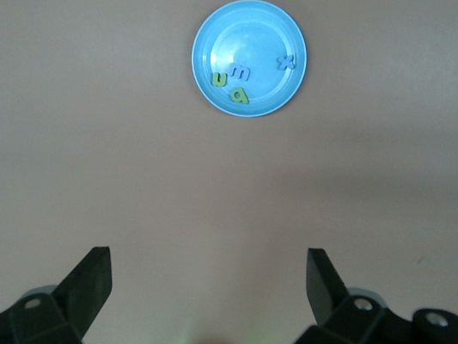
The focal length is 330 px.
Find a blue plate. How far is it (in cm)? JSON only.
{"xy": [248, 47], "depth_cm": 59.3}
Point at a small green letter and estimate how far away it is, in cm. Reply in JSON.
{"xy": [239, 96], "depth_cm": 60.3}
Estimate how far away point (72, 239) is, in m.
0.686
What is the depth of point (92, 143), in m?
0.648
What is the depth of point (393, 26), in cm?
57.3
